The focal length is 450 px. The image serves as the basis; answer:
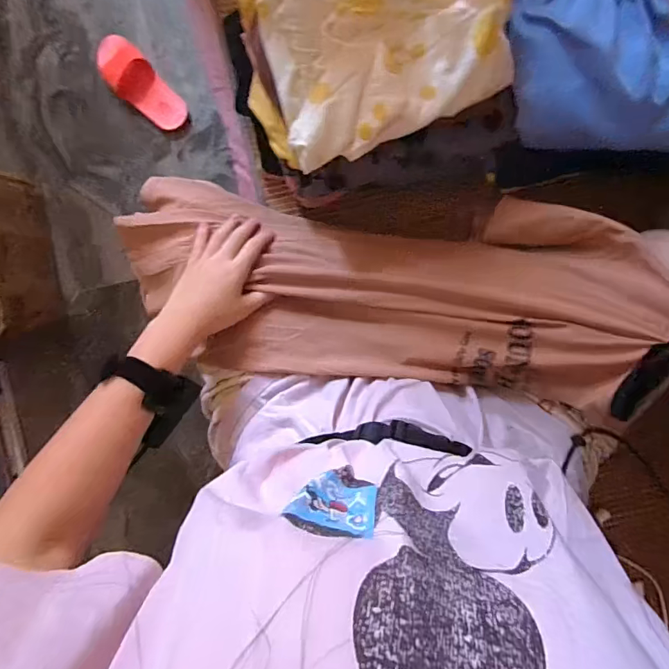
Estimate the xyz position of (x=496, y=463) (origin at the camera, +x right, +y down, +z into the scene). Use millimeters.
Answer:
(121, 93, 335)

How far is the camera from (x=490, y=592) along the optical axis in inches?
8.97

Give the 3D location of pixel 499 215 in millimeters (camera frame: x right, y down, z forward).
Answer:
(199, -144, 509)

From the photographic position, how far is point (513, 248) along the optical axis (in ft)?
1.682

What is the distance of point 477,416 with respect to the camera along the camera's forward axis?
45.0 centimetres

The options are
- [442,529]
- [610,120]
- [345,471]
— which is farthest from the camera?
[610,120]

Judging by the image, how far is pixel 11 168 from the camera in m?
1.050

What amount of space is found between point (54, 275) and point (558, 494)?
103.9cm

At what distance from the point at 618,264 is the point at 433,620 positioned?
0.398 meters

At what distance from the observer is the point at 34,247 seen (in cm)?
95.9

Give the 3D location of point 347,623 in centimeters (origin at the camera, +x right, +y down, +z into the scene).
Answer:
(0.7, 12.0, 20.5)

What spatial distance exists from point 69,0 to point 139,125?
1.009ft

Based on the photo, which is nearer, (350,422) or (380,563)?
(380,563)

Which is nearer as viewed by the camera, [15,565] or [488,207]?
[15,565]

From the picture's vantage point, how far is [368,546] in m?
0.245

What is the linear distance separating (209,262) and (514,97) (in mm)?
379

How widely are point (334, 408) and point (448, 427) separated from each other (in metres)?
0.112

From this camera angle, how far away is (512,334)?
1.486 ft

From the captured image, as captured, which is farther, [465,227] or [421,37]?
[465,227]

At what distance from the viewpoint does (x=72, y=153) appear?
0.986m

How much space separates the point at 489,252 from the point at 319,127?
0.260m

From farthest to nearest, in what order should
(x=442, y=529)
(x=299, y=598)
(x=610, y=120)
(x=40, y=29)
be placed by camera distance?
(x=40, y=29)
(x=610, y=120)
(x=442, y=529)
(x=299, y=598)

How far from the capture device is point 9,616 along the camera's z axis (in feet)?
0.823
